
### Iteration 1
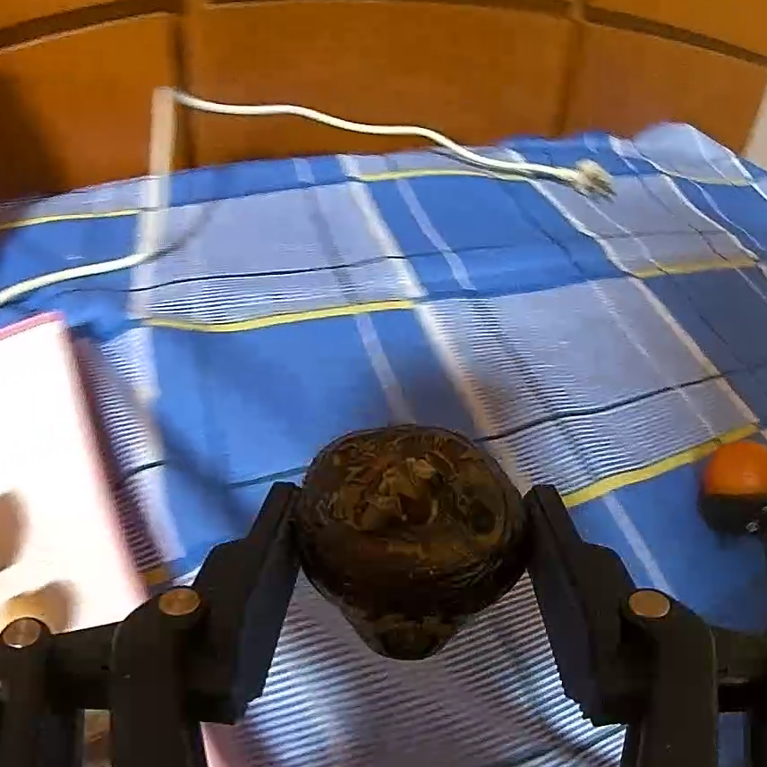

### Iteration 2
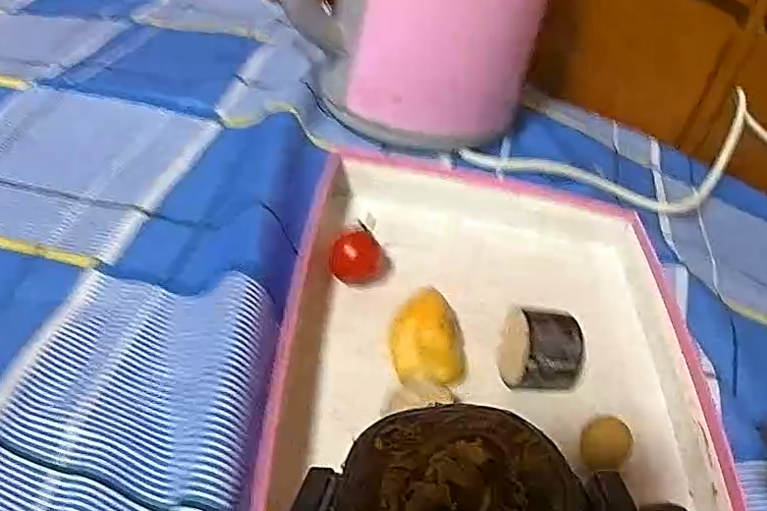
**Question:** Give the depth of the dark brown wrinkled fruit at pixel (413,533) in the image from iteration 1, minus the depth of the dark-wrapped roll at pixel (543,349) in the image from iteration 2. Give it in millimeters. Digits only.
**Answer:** -154

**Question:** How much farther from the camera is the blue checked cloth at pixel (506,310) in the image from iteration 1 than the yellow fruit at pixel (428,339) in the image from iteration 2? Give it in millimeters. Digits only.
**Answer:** 100

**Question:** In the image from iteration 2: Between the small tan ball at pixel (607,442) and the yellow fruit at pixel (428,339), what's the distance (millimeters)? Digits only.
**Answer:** 86

